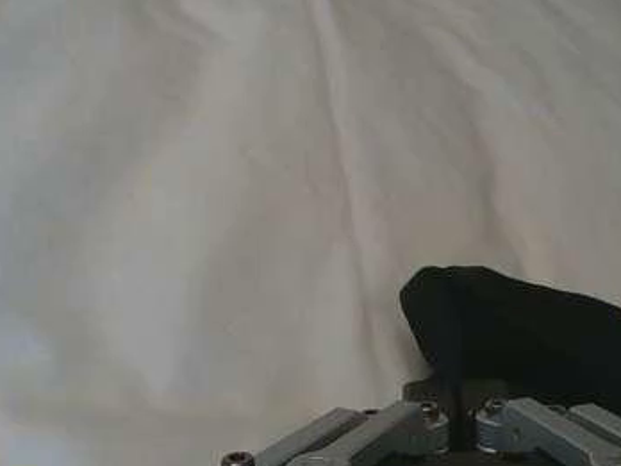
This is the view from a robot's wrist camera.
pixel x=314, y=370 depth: 239 millimetres
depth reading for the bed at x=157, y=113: 304 millimetres
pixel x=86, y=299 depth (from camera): 234 millimetres
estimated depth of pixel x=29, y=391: 206 millimetres
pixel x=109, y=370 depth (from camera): 217 millimetres
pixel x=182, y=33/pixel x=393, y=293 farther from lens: Pixel x=182, y=33
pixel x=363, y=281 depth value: 274 millimetres
